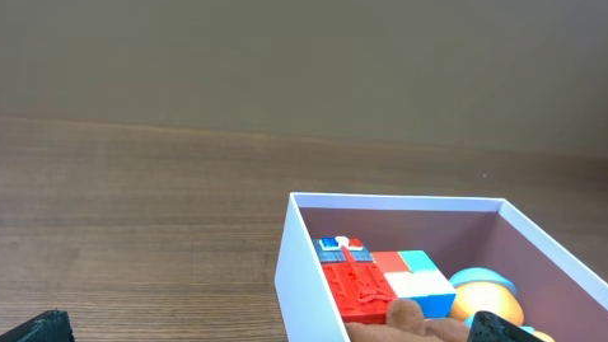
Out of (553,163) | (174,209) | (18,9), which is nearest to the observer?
(174,209)

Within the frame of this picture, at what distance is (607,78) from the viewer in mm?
710

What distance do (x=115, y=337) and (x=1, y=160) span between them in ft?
0.993

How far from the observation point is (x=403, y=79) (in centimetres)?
63.8

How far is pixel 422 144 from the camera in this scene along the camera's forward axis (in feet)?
2.303

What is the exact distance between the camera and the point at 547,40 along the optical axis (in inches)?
25.70

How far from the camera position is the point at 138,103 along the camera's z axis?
0.575m

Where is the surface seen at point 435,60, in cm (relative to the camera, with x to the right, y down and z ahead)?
(19.3, -16.3, 63.3)

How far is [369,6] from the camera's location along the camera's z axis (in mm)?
575

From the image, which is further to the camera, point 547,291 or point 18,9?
point 18,9

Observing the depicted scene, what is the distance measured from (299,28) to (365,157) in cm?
20.4

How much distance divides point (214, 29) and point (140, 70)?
0.379 feet

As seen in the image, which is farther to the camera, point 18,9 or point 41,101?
point 41,101

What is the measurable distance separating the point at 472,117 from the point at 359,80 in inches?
8.27

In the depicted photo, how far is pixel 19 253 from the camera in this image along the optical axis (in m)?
0.326

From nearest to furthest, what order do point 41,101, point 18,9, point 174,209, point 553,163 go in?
point 174,209, point 18,9, point 41,101, point 553,163

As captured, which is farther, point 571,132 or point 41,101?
point 571,132

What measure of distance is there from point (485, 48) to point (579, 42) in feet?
0.503

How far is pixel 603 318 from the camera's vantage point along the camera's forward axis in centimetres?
27.4

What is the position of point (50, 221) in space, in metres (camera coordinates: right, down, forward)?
(-0.239, 0.048, 0.369)

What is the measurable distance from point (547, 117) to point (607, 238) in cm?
26.7

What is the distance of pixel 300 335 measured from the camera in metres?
0.272

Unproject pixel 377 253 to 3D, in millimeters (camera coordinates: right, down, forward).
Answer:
(57, 65, 328)
